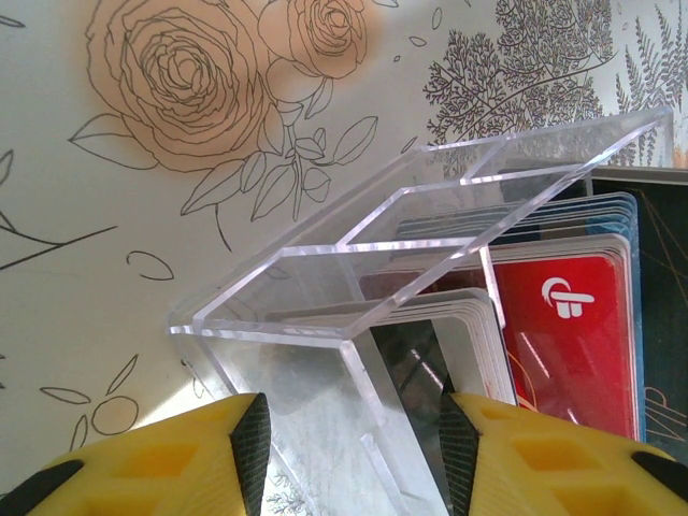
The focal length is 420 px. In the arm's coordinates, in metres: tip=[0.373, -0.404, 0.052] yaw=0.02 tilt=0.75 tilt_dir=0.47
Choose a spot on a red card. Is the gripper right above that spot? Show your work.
Red card: pixel (570, 333)
Where the gripper would land: (355, 411)
Gap right in the image: about 0.038 m
Gap up in the image: about 0.017 m
Image right, in the arm's axes = (cos(yaw), sin(yaw)) = (cos(0.02), sin(0.02)) = (1.000, 0.020)
Image up, in the arm's axes = (-sin(yaw), cos(yaw)) = (-0.020, 1.000)
Move = gap right * image right + gap up * image up = 0.038 * (1.000, 0.020) + 0.017 * (-0.020, 1.000) = (0.038, 0.018) m
Goal = tip + move = (0.373, -0.404) + (0.038, 0.018) = (0.411, -0.386) m
Distance to move = sqrt(0.038^2 + 0.018^2) = 0.042 m
Lined up (within 0.02 m)? 0.042 >= 0.02, so no
